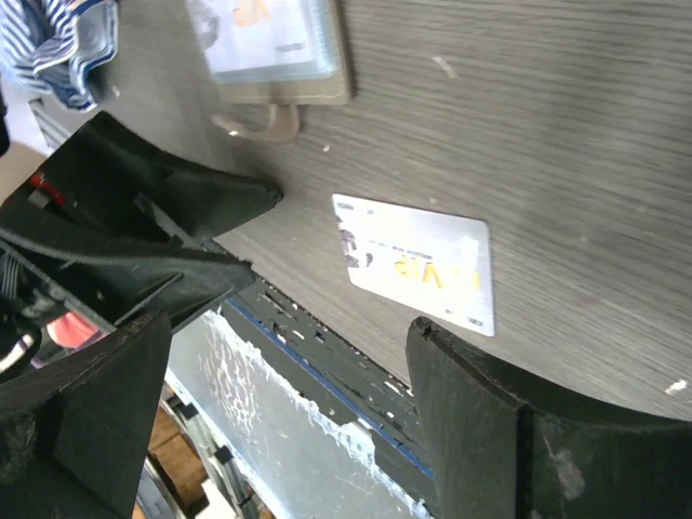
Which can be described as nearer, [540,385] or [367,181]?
[540,385]

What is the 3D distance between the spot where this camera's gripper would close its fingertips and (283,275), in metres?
0.172

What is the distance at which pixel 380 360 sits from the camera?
27.8 centimetres

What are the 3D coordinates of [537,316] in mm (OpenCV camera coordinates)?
(70, 21, 180)

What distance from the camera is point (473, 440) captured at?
0.097 m

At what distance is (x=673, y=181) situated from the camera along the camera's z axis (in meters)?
0.128

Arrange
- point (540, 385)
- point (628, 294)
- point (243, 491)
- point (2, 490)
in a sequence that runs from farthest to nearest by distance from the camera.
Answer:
point (243, 491) > point (628, 294) > point (540, 385) > point (2, 490)

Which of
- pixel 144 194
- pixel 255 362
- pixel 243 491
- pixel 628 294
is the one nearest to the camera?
pixel 628 294

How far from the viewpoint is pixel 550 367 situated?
18.7 cm

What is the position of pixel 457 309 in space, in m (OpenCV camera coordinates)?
(0.048, 0.022, 0.209)

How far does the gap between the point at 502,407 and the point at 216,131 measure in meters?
0.257

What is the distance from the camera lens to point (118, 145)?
0.258 m

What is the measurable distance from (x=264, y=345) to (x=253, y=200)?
16.9cm

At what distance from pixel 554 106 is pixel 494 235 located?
0.165ft

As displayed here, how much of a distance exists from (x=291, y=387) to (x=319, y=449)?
2.75 inches

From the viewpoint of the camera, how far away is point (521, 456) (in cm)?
7.7

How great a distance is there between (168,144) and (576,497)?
359 millimetres

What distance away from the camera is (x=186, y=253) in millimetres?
218

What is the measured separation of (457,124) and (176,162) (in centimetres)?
17.3

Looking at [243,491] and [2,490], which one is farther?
[243,491]

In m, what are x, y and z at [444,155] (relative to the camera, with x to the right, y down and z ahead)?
(0.035, -0.038, 0.174)

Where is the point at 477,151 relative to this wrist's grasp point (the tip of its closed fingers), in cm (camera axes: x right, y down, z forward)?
(6.3, -5.6, 1.7)

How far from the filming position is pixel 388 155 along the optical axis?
0.195 m

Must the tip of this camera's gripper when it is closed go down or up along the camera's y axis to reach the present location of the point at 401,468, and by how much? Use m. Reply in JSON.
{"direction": "down", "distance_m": 0.120}

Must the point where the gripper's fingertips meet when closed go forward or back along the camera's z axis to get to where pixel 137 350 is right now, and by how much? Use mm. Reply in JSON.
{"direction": "back", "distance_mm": 33}

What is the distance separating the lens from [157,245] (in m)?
0.219
